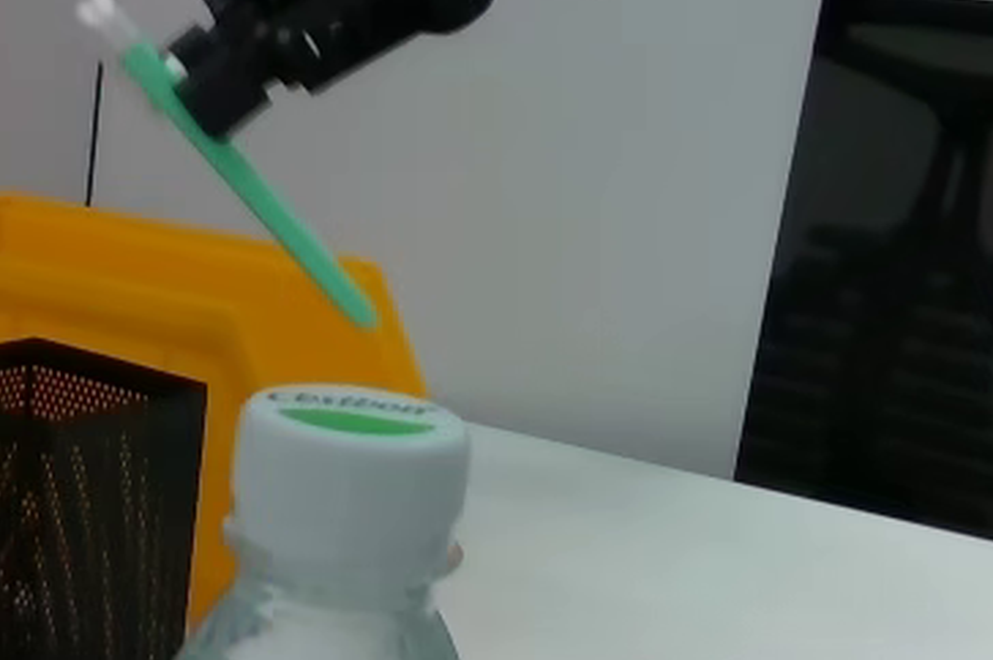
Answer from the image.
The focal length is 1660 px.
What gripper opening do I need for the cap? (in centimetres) 3.0
